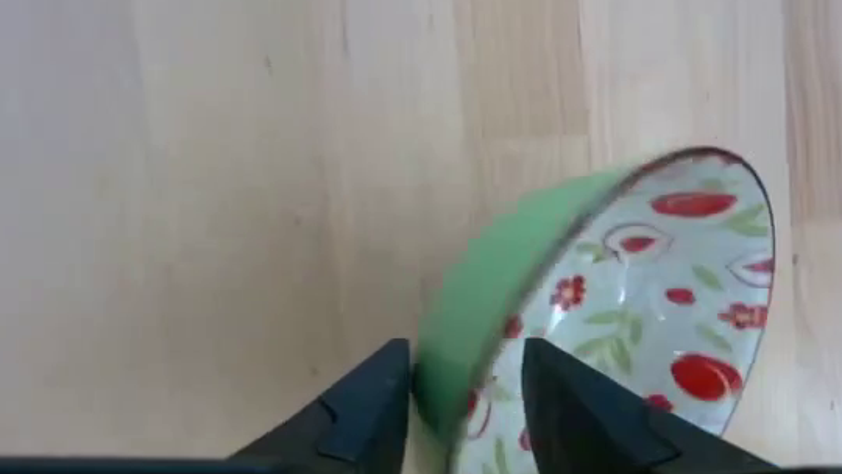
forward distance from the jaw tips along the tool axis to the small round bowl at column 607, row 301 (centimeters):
4.8
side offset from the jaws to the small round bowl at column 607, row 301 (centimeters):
right 4.7
